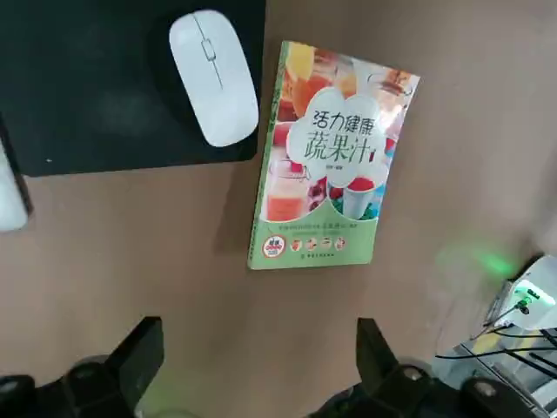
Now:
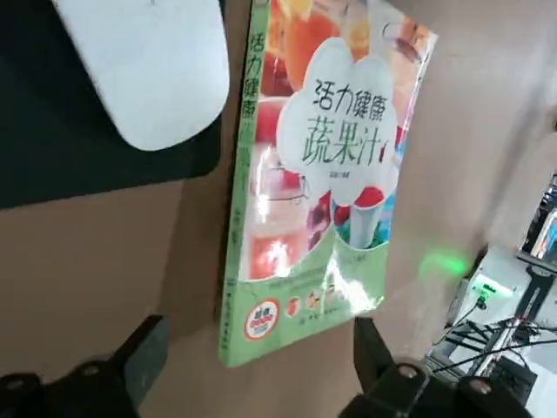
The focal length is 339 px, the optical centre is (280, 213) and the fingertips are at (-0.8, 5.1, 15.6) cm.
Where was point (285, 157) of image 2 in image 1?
[292, 154]
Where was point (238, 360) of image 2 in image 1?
[257, 267]
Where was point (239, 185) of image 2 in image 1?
[264, 168]
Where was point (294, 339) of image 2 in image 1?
[297, 265]
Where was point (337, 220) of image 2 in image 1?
[332, 196]
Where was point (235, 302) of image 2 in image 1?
[257, 232]
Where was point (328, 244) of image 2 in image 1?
[324, 210]
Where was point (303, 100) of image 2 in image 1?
[305, 122]
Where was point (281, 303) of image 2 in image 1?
[287, 240]
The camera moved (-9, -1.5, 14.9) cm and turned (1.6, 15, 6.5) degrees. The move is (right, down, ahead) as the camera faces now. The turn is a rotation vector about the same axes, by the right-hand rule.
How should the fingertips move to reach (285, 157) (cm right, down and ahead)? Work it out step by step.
Same point in image 1: (292, 154)
Lens distortion: small
With the camera's turn undone = (292, 154) rotated by (-1.6, -15, -6.5) degrees = (196, 166)
Parallax in x = 196 - 285 = -89 px
Pixels from centre = 196 - 280 = -84 px
Depth = (focal length * move right - pixels from centre * move ahead) / parallax = (339 * (-9) - (-84) * 14.9) / (-89) = (-3051 - (-1251.6)) / (-89) = -1799.4 / (-89) = 20.2 cm
Right of the camera = (x - centre x) * depth / focal length = (285 - 280) * 20.2 / 339 = 0.3 cm
Down from the camera = (y - centre y) * depth / focal length = (157 - 213) * 20.2 / 339 = -3.3 cm
From the fingertips = (right, down, depth) - fingertips = (0.3, -3.3, 20.2) - (-0.8, 5.1, 15.6) = (1.1, -8.4, 4.6) cm
Between the fingers? no
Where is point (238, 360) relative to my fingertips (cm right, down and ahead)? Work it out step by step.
Same point in image 1: (257, 267)
Lens distortion: small
With the camera's turn undone = (257, 267) rotated by (-1.6, -15, -6.5) degrees = (171, 287)
Parallax in y = 287 - 360 = -73 px
Pixels from centre = 287 - 213 = 74 px
Depth = (focal length * move down - pixels from centre * move ahead) / parallax = (339 * (-1.5) - 74 * 14.9) / (-73) = (-508.5 - 1102.6) / (-73) = -1611.1 / (-73) = 22.1 cm
Right of the camera = (x - centre x) * depth / focal length = (238 - 280) * 22.1 / 339 = -2.7 cm
Down from the camera = (y - centre y) * depth / focal length = (360 - 213) * 22.1 / 339 = 9.6 cm
From the fingertips = (right, down, depth) - fingertips = (-2.7, 9.6, 22.1) - (-0.8, 5.1, 15.6) = (-1.9, 4.5, 6.5) cm
Between the fingers? no
